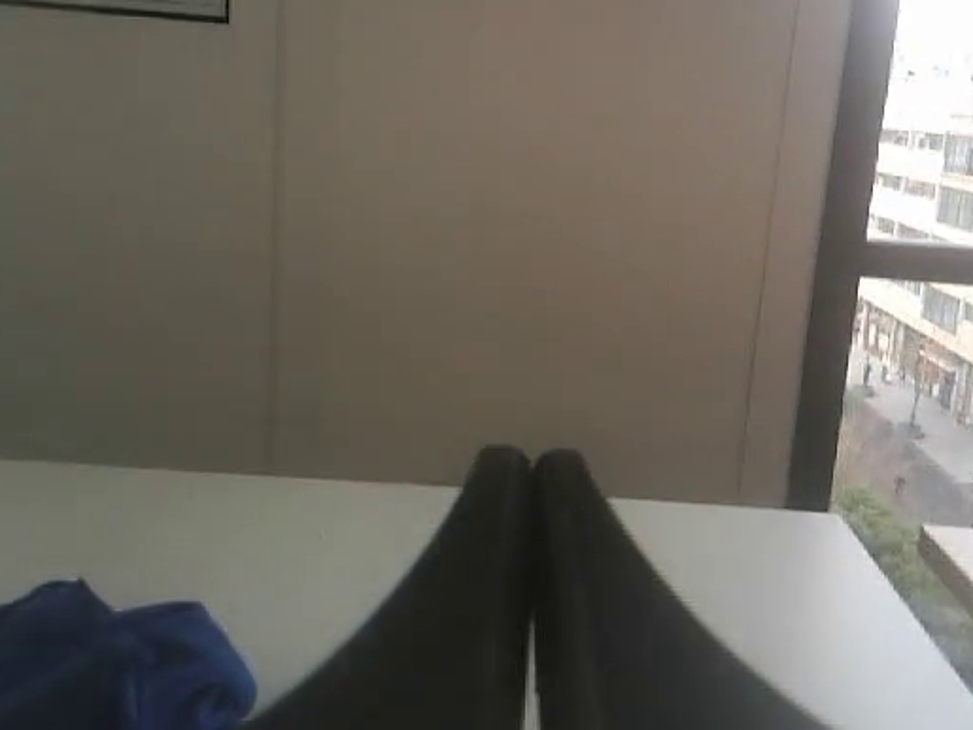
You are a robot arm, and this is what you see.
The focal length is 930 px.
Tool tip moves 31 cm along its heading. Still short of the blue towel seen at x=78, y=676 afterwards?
No

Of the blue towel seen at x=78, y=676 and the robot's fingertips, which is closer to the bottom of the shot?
The blue towel seen at x=78, y=676 is nearer the bottom of the shot than the robot's fingertips.

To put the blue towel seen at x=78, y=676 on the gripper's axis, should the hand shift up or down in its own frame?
Shift down.

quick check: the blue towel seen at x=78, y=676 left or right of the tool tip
Confirmed: left.

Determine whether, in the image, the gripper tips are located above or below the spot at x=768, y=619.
In the image, the gripper tips are above the spot at x=768, y=619.

